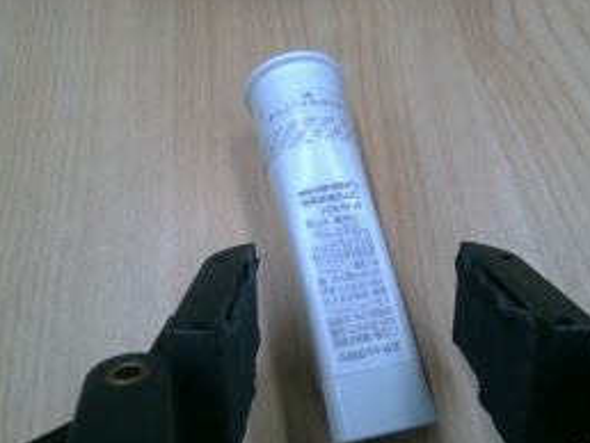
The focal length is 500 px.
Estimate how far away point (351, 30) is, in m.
0.158
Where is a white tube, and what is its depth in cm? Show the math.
Location: (335, 236)
Edge pixels: (296, 254), (383, 232)
Apparent size = √((383 - 296)² + (254 - 232)²) = 90 px
Physical size ≈ 1.9 cm
Depth = focal length · physical size / apparent size = 500 · 1.9 / 90 = 10.6 cm
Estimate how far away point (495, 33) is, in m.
0.156
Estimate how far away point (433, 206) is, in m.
0.130
